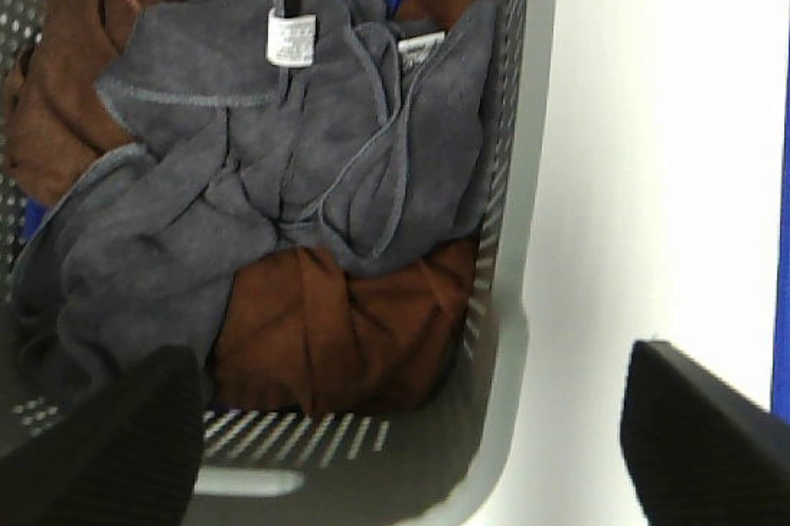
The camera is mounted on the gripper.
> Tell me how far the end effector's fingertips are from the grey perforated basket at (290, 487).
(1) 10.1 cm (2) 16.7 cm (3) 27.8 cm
2
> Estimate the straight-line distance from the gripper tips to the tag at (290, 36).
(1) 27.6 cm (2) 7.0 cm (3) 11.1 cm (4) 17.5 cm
1
